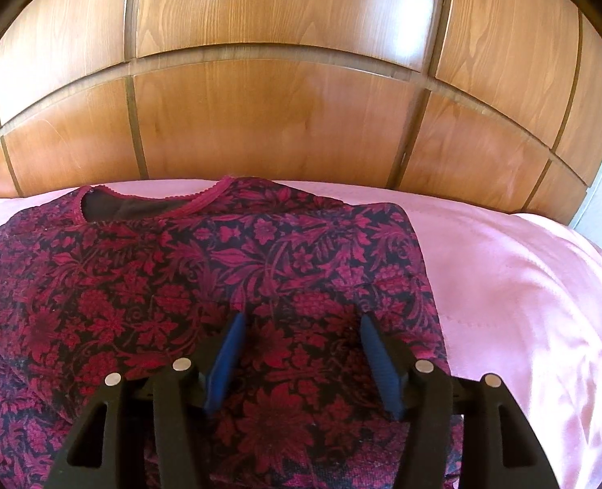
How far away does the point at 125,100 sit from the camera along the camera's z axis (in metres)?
0.236

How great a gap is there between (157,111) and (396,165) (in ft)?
1.130

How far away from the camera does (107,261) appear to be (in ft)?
0.421

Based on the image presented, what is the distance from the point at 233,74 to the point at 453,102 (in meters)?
0.291

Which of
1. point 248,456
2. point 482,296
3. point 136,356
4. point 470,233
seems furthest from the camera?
point 470,233

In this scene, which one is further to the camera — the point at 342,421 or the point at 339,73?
the point at 339,73

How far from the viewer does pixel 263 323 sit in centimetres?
12.1

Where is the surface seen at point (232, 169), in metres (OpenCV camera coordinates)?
(-0.096, -0.107, 0.335)

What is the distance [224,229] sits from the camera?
0.476 feet

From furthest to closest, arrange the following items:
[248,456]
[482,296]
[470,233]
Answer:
[470,233] > [482,296] > [248,456]

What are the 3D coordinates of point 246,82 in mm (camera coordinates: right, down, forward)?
(-65, -195, 251)

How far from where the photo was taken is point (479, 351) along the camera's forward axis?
0.140m

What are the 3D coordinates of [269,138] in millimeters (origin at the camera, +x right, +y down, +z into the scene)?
(-41, -140, 308)

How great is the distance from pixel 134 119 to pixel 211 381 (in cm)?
35.3

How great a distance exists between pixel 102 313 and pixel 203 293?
0.218ft

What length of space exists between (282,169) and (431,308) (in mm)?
279

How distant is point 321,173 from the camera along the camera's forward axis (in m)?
0.350

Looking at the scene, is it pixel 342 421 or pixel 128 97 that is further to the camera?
pixel 128 97

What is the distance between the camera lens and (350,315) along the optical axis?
12.5 centimetres

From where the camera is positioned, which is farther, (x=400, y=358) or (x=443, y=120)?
(x=443, y=120)

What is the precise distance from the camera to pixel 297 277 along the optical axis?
13.7 cm

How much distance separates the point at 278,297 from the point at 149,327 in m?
0.074

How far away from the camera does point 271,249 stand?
0.143 m
